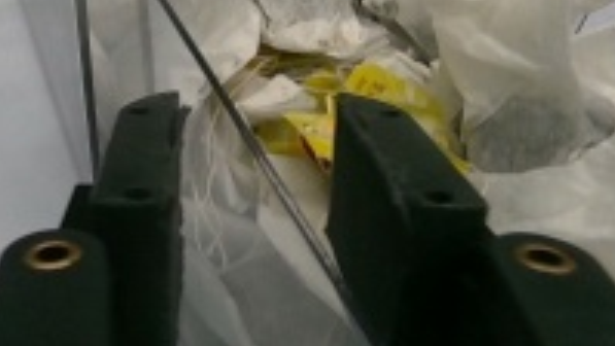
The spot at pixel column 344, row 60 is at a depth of 18cm.
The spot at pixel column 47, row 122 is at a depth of 22cm.
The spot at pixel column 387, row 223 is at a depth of 8cm.
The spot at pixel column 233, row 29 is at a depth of 17cm.
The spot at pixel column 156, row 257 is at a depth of 7cm.
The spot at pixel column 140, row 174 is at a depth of 8cm.
